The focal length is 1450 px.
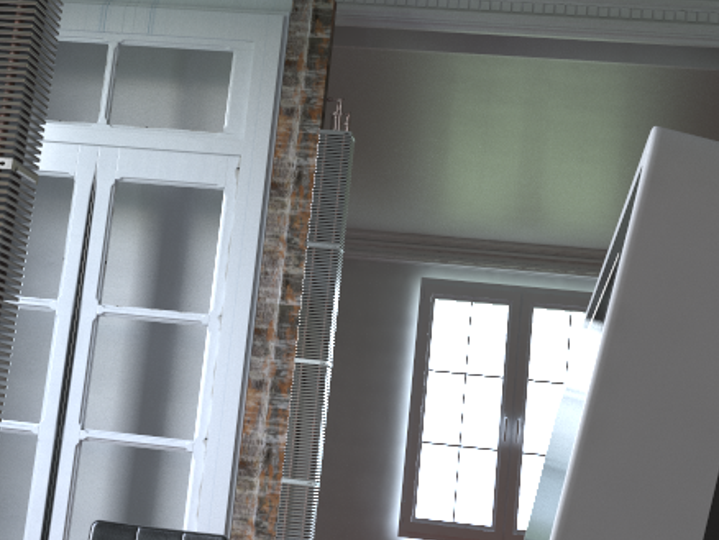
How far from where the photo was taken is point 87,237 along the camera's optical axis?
511cm

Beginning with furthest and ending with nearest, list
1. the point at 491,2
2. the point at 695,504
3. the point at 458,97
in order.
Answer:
the point at 458,97
the point at 491,2
the point at 695,504

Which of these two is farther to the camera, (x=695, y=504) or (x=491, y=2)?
(x=491, y=2)

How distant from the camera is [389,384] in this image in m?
11.5

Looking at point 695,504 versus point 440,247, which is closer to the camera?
point 695,504

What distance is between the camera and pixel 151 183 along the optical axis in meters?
5.13

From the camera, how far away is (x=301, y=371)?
16.1 feet

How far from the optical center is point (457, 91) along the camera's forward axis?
7.08 metres

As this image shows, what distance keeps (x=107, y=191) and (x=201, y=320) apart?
0.58 meters

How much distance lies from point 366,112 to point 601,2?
2.56 meters

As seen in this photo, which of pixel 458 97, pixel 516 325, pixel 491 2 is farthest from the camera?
pixel 516 325

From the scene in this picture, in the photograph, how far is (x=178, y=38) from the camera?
5178mm

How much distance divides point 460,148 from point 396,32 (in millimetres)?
2666

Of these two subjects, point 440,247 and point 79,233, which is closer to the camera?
point 79,233

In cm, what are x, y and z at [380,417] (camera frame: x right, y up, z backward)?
(16, -114, -1147)

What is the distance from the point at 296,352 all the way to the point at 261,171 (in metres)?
0.65

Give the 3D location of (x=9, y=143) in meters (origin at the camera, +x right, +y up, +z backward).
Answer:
(-0.45, 0.16, -1.85)

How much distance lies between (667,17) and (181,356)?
2.16 meters

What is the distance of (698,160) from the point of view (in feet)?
0.81

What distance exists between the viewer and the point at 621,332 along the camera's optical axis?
0.24 m

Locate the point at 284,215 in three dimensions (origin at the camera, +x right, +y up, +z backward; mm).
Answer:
(-260, 189, -5033)

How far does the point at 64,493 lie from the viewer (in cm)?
498

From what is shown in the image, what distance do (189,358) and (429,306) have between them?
20.2ft
